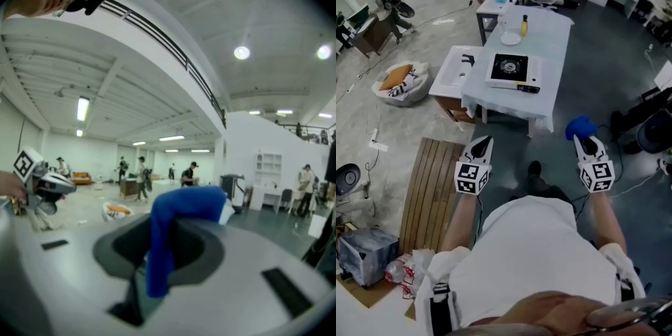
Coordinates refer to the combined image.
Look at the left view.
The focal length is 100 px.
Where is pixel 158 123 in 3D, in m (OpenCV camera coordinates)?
(-0.295, -1.451, 2.980)

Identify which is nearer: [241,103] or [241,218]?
[241,218]

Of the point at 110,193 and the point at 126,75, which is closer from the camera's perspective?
the point at 126,75

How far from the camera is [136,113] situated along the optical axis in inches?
97.90

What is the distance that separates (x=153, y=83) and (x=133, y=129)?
2.771 meters

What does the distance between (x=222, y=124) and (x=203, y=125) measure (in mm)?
716

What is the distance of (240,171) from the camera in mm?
3282

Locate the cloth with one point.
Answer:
[160, 239]

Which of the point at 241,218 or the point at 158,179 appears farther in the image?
the point at 158,179

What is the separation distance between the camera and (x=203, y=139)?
4.033 m

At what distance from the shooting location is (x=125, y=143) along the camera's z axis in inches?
229.94

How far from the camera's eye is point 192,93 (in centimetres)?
140.9

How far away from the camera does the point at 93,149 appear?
15.673 ft

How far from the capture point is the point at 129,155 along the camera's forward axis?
648.9cm

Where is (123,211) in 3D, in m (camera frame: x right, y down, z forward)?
(-1.014, 1.010, 2.019)

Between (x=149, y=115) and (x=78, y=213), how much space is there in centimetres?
339.5

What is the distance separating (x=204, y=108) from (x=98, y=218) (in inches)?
141.74

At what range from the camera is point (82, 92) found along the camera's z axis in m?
1.158
